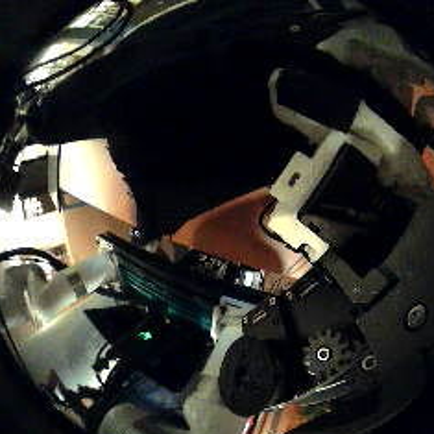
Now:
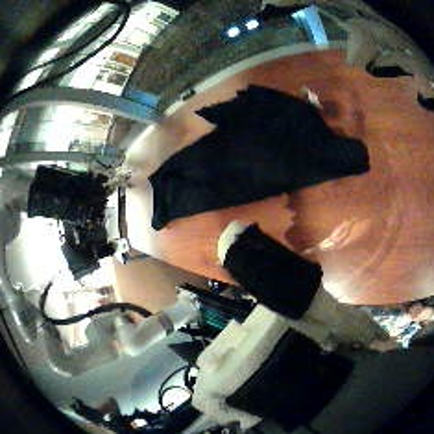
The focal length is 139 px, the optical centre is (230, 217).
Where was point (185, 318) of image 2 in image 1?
[101, 277]
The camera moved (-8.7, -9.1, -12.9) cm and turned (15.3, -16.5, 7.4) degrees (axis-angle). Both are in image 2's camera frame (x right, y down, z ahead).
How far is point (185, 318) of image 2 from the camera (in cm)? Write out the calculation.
Same point in image 1: (101, 277)
Lens distortion: too large to triangulate
Depth ≈ 45.1 cm
